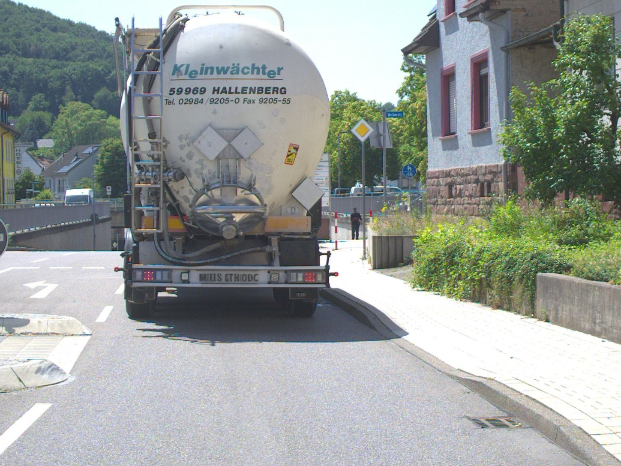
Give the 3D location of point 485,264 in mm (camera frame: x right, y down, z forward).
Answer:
(2342, 423, 19606)

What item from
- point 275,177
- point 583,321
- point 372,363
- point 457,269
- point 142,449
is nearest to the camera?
point 142,449

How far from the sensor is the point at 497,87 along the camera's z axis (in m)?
32.9

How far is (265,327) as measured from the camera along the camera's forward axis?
17949 millimetres

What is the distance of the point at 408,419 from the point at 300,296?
356 inches

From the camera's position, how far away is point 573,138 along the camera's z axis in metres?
20.5

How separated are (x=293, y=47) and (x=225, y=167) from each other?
162 cm

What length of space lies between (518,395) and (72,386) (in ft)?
12.0

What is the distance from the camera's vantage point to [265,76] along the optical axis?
16.8m

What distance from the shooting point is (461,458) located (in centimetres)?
872

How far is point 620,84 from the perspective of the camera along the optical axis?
2115cm

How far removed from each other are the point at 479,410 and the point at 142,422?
8.16ft

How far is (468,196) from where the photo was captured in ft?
114

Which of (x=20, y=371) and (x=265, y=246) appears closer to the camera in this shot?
(x=20, y=371)

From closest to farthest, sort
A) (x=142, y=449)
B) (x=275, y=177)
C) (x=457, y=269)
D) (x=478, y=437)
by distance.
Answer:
(x=142, y=449) < (x=478, y=437) < (x=275, y=177) < (x=457, y=269)

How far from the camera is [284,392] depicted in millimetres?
11800

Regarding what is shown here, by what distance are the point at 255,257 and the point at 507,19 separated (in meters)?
15.1

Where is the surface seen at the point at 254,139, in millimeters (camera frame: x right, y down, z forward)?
(-633, -1046, 16652)

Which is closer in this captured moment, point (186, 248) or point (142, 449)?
point (142, 449)

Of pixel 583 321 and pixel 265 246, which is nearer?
pixel 583 321

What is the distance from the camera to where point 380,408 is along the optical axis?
11.0 m

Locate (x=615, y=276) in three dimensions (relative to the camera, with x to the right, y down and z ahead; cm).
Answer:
(309, 44, 1489)

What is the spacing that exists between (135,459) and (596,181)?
1296cm
